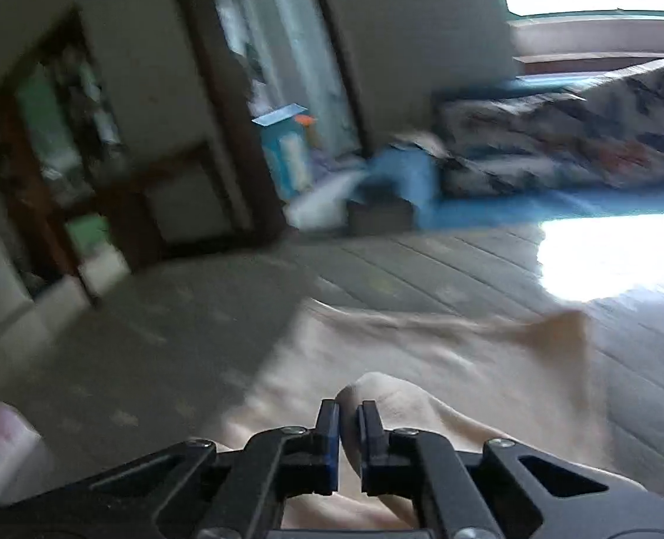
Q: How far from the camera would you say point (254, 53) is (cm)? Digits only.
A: 371.4
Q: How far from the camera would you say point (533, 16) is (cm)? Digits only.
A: 205.0
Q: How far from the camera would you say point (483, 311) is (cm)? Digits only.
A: 39.3
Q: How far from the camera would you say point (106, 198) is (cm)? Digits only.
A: 202.8
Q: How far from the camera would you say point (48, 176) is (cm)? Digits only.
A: 406.3
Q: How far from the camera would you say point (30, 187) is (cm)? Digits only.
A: 359.0
